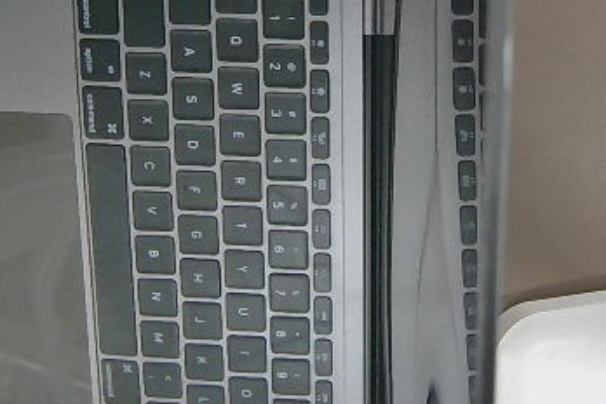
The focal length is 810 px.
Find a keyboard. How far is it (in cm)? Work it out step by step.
Position in the image: (206, 39)
Endpoints: (90, 224), (339, 212)
Size in pixels = sqrt((339 - 90)**2 + (224 - 212)**2) = 249 px
Real size ~ 10.8 cm
Depth = focal length * real size / size in pixels = 810 * 10.8 / 249 = 35.1 cm
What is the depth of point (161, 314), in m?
0.361
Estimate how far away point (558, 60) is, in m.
0.443
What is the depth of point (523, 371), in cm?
45.2
